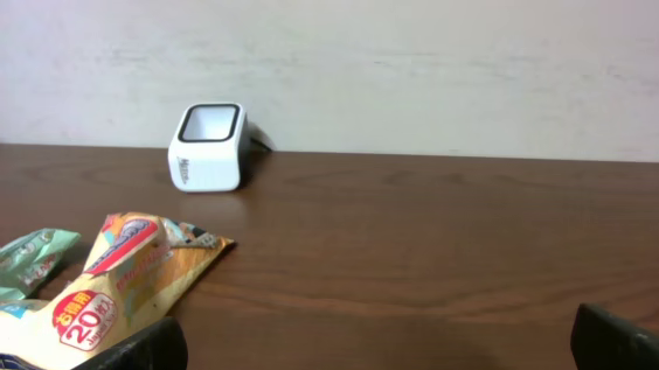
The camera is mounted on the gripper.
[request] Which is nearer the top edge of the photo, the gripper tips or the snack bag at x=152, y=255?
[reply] The snack bag at x=152, y=255 is closer to the top edge than the gripper tips.
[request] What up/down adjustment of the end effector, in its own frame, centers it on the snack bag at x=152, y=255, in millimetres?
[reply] Go 91mm down.
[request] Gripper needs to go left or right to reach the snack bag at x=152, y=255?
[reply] Going by the photo, left.
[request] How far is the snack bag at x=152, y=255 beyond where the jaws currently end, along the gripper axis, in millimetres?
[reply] The snack bag at x=152, y=255 is 191mm ahead.
